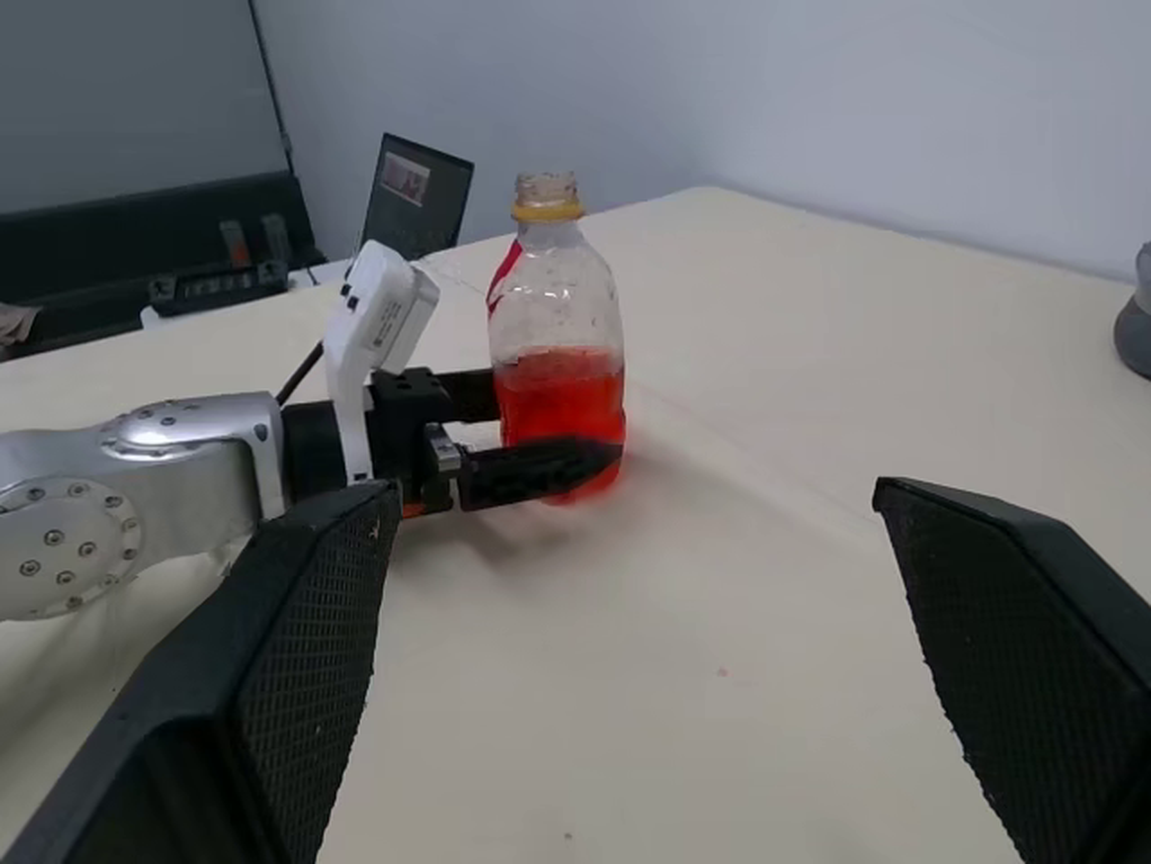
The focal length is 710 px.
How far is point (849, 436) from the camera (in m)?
0.376
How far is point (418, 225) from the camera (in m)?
0.896
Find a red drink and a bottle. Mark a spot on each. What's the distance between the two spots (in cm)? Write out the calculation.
Red drink: at (562, 391), depth: about 31.2 cm
Bottle: at (553, 306), depth: about 29.5 cm
Difference in the image plane: about 3.4 cm
Depth difference = 31.2 - 29.5 = 1.7 cm
Total distance = sqrt(difference in the image plane^2 + depth difference^2) = sqrt(3.4^2 + 1.7^2) = 3.8 cm
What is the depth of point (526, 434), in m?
0.325
